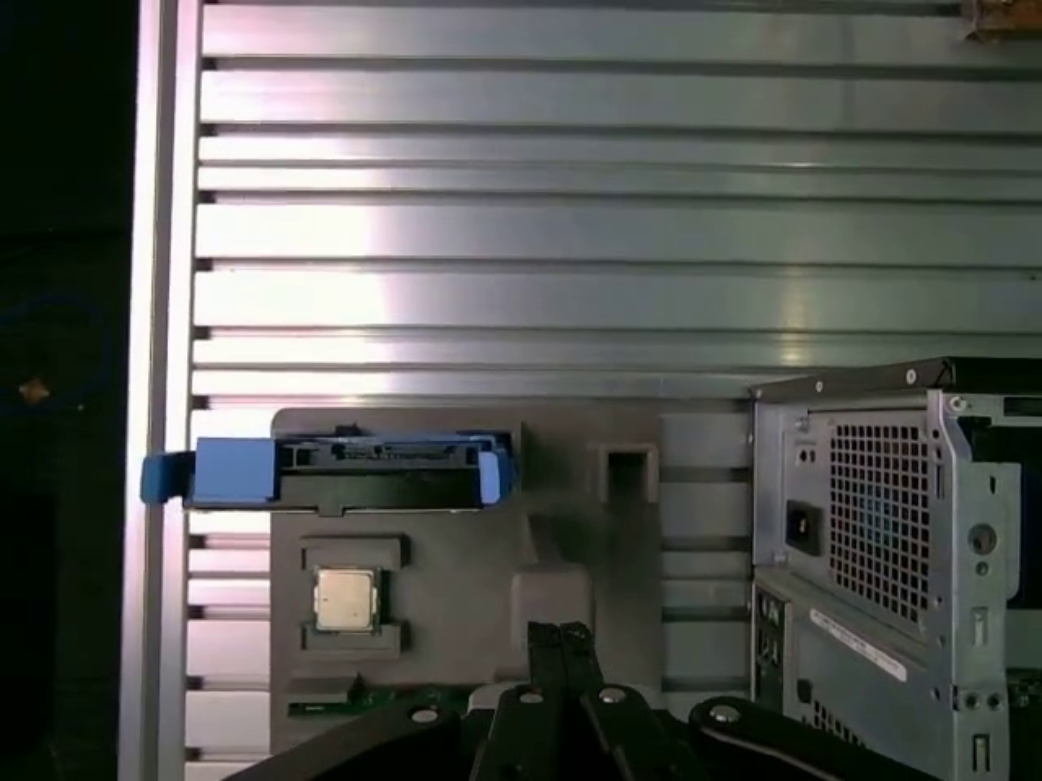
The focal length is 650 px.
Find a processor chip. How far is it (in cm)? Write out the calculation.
Pixel: (345, 593)
Endpoints: (345, 568), (345, 632)
Apparent span = 632 - 568 = 64 px
Physical span ≈ 3.4 cm
Depth = focal length · physical span / apparent span = 650 · 3.4 / 64 = 34.5 cm
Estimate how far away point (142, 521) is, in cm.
36.2
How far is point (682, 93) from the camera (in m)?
0.376
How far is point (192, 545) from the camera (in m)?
0.364
